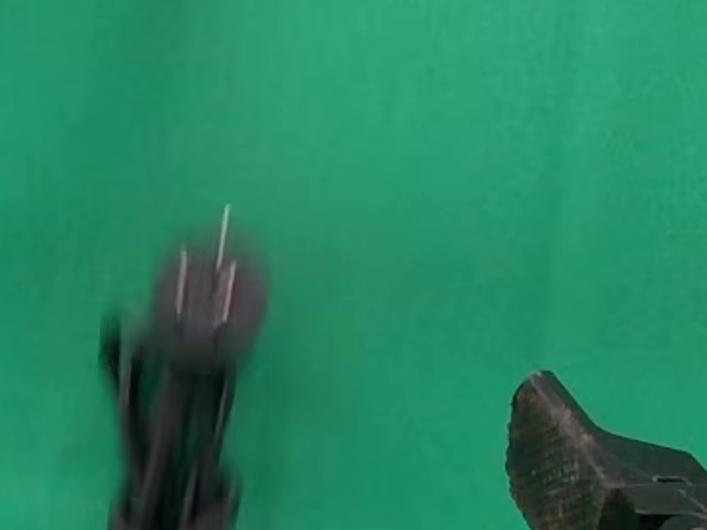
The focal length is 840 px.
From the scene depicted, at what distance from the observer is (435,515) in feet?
0.890

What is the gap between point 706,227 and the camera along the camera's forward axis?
295mm

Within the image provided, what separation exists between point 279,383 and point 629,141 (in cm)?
13.7

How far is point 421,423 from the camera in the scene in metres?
0.274

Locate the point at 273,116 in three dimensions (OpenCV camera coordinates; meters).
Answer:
(-0.027, -0.048, 0.277)

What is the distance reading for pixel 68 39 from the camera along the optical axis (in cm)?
27.1

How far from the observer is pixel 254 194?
272mm

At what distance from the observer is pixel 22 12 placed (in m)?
0.270

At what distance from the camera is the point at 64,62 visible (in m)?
0.270

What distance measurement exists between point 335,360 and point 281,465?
38 millimetres

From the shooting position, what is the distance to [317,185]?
0.276 metres

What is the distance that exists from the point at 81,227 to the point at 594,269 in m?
0.165

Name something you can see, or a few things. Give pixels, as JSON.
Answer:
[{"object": "power cord", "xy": [168, 500]}]

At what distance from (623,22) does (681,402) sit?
0.407 ft

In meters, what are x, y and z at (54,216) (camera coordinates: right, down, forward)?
(-0.096, -0.016, 0.261)
